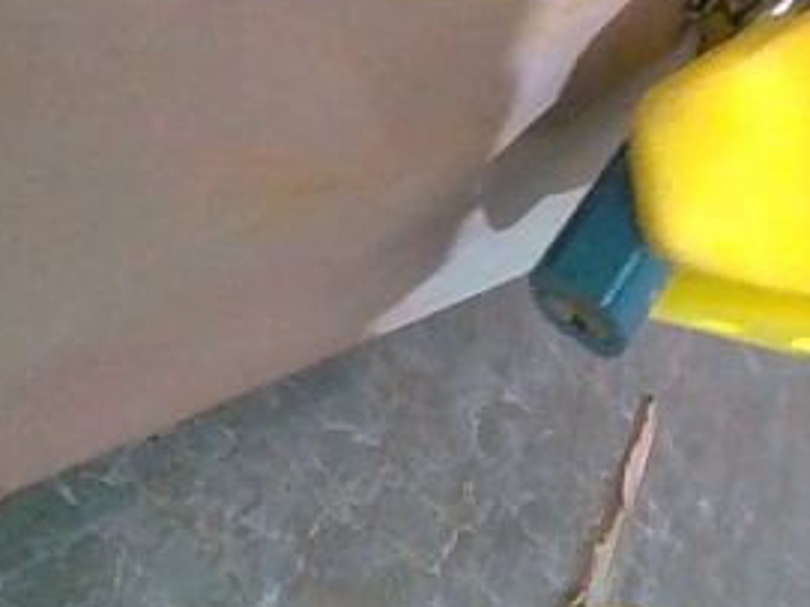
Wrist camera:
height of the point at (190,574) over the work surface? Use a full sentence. Measured up from the work surface, the point at (190,574) is at 0.0 centimeters.
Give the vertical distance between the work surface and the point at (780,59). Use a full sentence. The point at (780,59) is 11.3 centimeters above the work surface.
